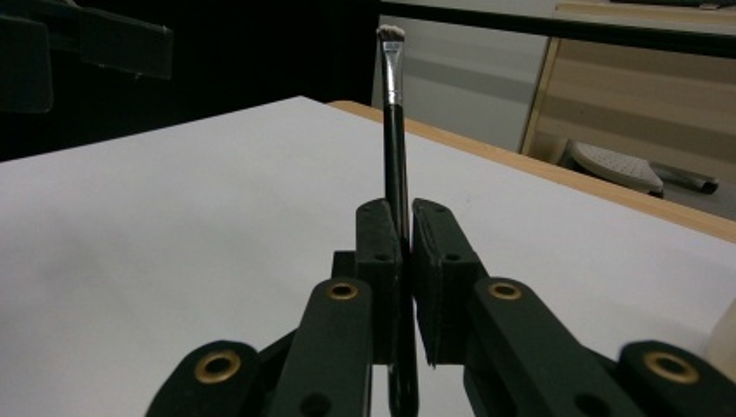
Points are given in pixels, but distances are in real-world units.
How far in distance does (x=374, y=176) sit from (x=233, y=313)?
20.2cm

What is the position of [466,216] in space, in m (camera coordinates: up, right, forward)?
(-0.007, 0.084, 0.321)

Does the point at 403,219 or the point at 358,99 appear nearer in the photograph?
the point at 403,219

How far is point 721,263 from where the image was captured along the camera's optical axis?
280 millimetres

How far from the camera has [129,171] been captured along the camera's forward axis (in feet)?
1.20

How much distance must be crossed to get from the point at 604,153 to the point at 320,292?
203.0cm

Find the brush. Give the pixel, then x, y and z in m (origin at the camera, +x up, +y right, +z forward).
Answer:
(394, 131), at (0.023, 0.008, 0.111)

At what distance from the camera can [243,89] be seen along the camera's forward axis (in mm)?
1230

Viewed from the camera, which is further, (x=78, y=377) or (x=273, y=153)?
(x=273, y=153)

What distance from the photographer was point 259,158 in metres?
0.40

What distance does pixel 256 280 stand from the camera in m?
0.24

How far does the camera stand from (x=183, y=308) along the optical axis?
221mm

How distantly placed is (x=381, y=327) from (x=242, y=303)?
0.17 metres

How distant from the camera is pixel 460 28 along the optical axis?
1423 millimetres

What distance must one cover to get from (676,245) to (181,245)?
380 millimetres

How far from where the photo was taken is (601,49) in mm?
1160

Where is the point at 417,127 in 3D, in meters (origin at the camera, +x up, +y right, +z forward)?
(0.120, 0.075, 0.563)

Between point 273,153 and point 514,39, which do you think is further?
point 514,39
